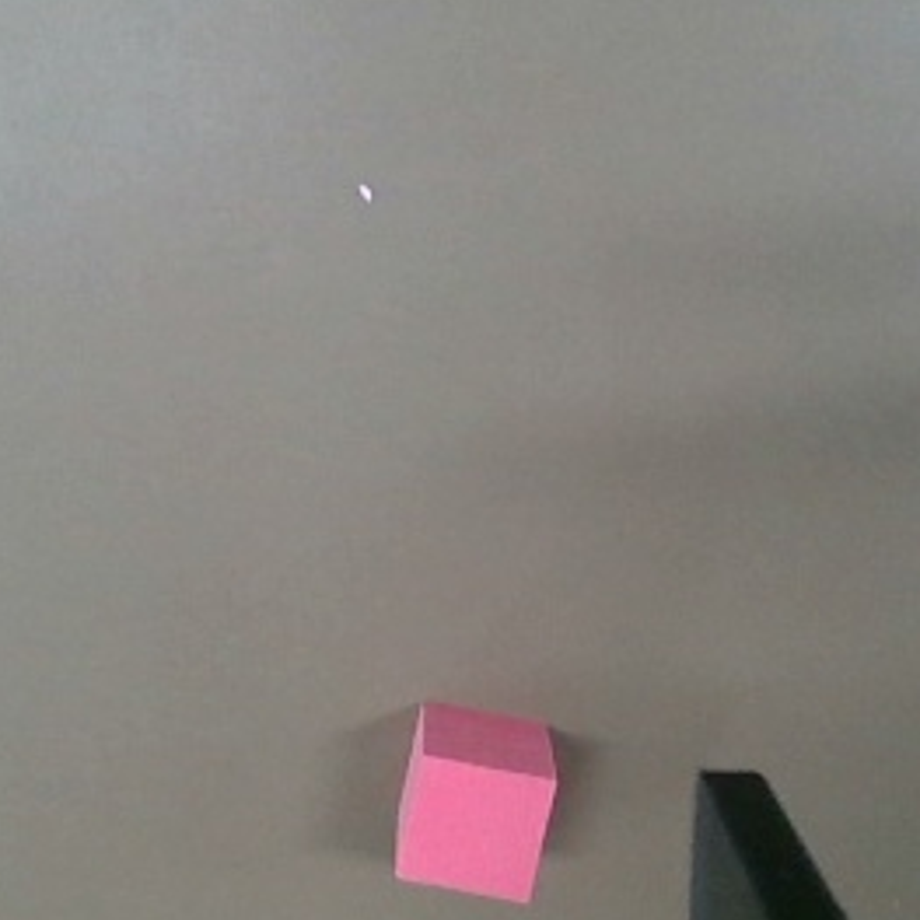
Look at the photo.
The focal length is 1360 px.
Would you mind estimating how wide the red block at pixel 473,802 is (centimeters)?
6.7 centimeters wide.
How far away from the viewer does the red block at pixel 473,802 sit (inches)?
The camera is 23.3 inches from the red block at pixel 473,802.
